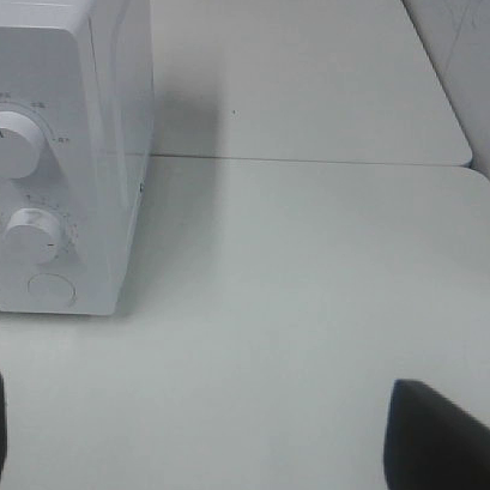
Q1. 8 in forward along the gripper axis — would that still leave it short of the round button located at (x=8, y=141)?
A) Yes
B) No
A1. A

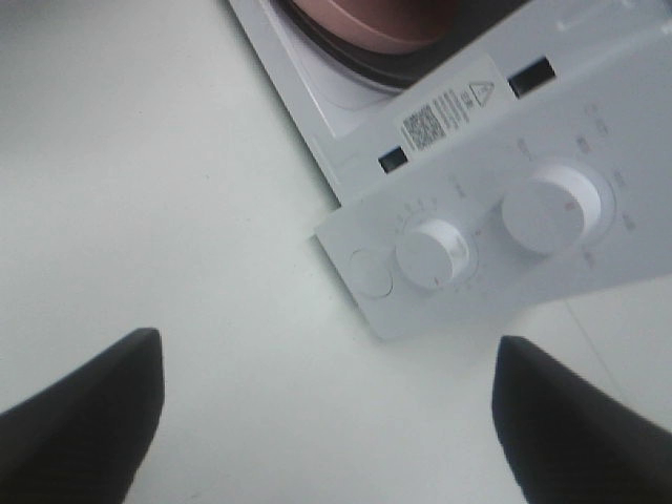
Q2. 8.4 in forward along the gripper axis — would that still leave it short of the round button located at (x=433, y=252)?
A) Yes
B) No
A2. B

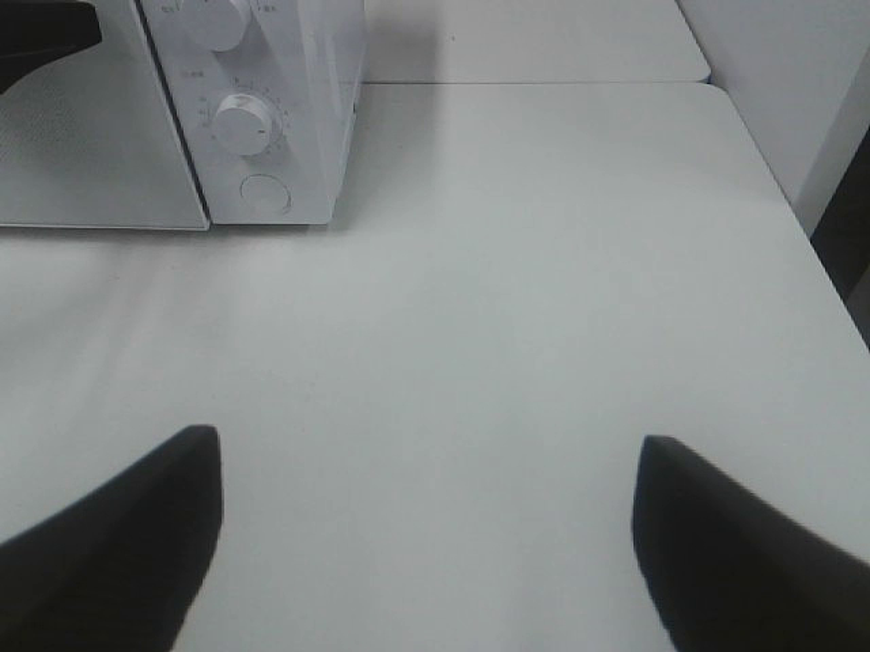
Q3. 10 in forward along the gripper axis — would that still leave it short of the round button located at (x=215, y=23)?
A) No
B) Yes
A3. B

